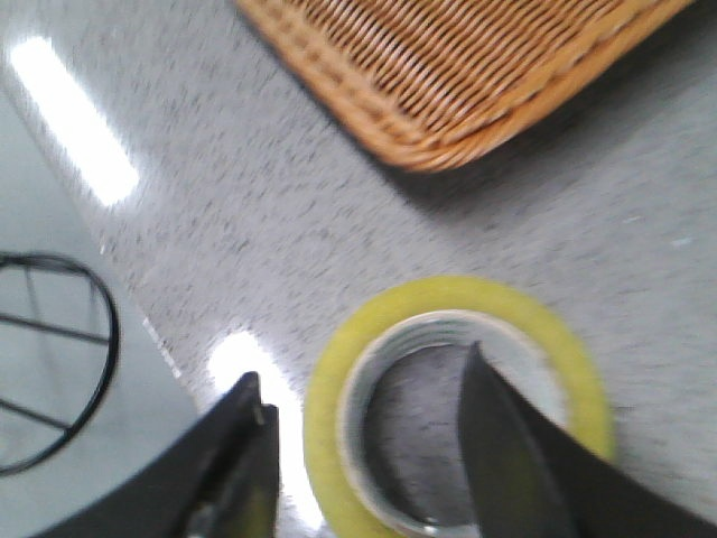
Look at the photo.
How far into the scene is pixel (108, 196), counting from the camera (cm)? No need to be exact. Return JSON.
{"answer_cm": 31}
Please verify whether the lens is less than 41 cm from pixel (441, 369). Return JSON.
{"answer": true}
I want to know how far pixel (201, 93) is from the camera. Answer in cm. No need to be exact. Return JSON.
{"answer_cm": 33}
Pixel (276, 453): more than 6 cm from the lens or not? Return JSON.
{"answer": true}
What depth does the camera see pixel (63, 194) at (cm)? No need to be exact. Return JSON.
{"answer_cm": 31}
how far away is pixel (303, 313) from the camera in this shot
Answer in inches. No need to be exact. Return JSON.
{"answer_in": 11}
